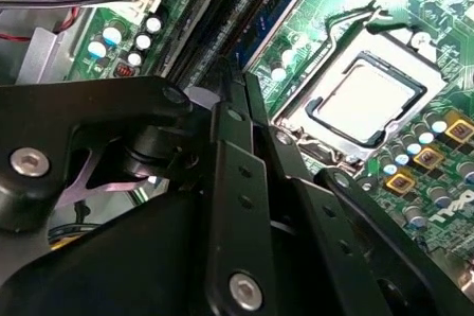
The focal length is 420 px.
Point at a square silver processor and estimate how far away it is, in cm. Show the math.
Pixel: (379, 81)
Opposite edges: (324, 143), (413, 38)
Apparent size = sqrt((413 - 324)^2 + (143 - 38)^2) = 138 px
Physical size ≈ 5.8 cm
Depth = focal length * physical size / apparent size = 420 * 5.8 / 138 = 17.7 cm
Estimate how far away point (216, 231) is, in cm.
7.4
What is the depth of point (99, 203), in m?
0.25
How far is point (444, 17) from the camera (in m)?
0.16
